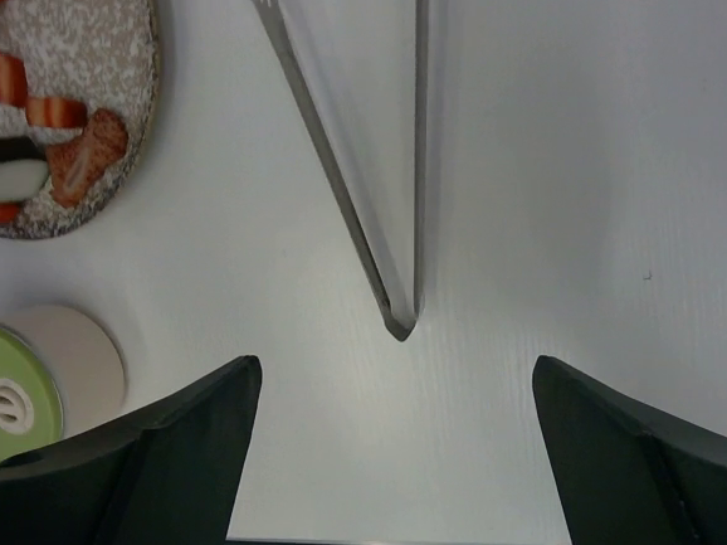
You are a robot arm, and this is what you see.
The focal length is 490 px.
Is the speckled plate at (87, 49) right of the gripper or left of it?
left
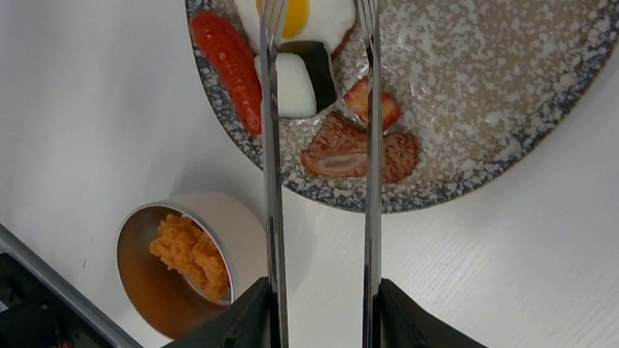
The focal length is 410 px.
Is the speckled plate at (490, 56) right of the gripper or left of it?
right
